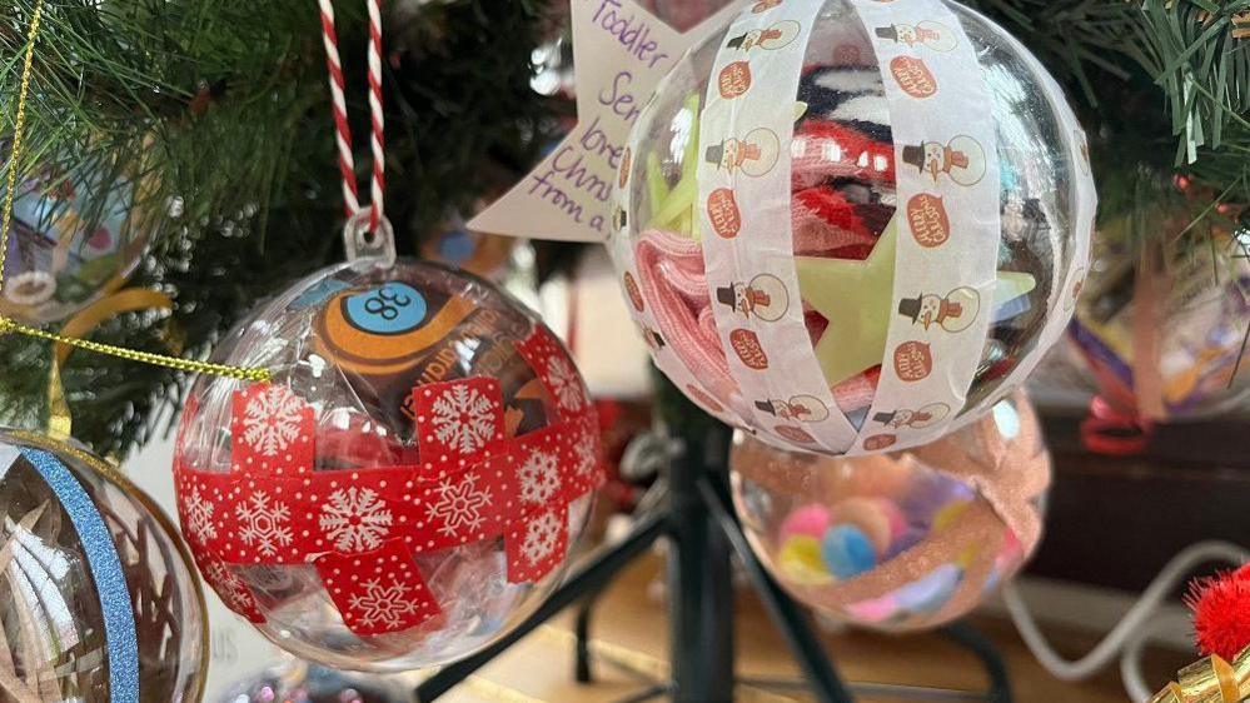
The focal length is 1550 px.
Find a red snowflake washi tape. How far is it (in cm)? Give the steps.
Pixel: (392, 499)
Edge pixels: (185, 533), (598, 454)
Size in the image = sqrt((598 - 185)^2 + (533 - 454)^2) = 420 px
Real size: about 7.9 cm
Distance = focal length * real size / size in the image = 1550 * 7.9 / 420 = 29.2 cm
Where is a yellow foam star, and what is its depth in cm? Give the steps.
Pixel: (851, 307)
Edge pixels: (841, 382), (891, 219)
Size in the image = sqrt((891 - 841)^2 + (382 - 219)^2) = 170 px
Real size: about 2.9 cm
Distance = focal length * real size / size in the image = 1550 * 2.9 / 170 = 26.4 cm
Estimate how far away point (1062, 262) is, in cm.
28.0
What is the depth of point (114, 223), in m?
0.340
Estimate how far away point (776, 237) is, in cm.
26.8
